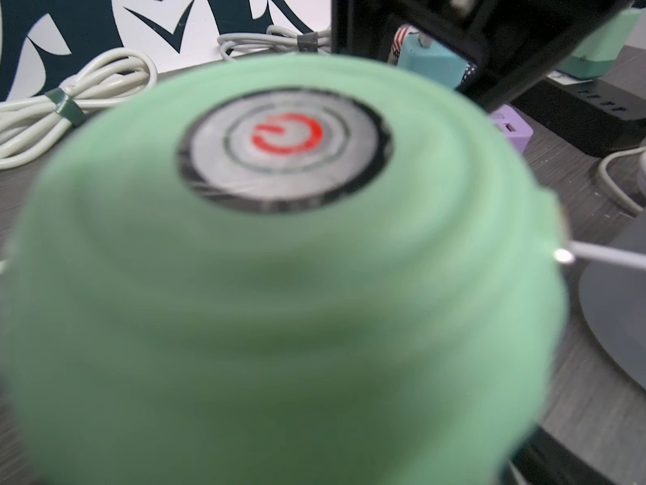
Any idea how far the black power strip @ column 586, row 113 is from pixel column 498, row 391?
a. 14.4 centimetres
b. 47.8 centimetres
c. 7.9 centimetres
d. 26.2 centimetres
d. 26.2 centimetres
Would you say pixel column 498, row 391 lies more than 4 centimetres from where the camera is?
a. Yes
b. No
a. Yes
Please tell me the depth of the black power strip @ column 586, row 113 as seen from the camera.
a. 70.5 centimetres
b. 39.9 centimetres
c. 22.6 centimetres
c. 22.6 centimetres
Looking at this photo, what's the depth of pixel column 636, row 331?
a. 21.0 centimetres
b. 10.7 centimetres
b. 10.7 centimetres
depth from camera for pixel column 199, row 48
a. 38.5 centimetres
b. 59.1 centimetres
a. 38.5 centimetres
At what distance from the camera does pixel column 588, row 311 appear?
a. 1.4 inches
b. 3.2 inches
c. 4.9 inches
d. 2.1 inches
c. 4.9 inches
